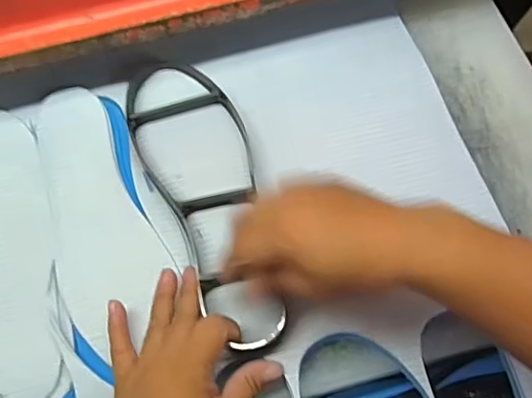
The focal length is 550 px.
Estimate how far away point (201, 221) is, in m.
0.454
